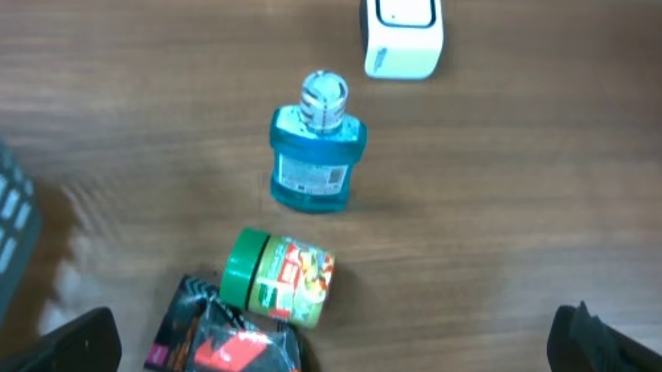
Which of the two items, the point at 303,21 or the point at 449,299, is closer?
the point at 449,299

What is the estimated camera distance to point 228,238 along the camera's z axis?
0.42m

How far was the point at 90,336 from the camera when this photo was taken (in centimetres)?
8.6

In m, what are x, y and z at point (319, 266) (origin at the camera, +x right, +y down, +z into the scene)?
(-0.009, 0.064, 0.344)

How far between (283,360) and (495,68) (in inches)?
17.69

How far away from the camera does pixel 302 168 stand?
35.9cm

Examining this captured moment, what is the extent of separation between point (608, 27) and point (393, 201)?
46.9cm

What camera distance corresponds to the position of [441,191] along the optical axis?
467 mm

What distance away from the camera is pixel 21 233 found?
1.165ft

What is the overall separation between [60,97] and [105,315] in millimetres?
468

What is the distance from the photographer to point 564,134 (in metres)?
0.52

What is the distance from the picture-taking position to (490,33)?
1.945 ft

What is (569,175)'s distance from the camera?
1.626 feet

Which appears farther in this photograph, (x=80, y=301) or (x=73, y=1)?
(x=73, y=1)

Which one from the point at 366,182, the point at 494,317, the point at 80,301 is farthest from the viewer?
the point at 366,182

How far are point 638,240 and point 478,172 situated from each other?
18.9cm

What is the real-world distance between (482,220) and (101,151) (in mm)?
405

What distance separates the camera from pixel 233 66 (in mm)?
514

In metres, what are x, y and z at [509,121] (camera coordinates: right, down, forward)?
(0.219, -0.080, 0.524)

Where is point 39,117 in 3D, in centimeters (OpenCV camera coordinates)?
(-31.0, -7.3, 45.4)

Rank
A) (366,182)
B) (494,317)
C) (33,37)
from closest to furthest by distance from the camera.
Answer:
(494,317) < (366,182) < (33,37)

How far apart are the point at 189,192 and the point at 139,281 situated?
9.6 centimetres

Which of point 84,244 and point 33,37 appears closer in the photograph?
point 84,244
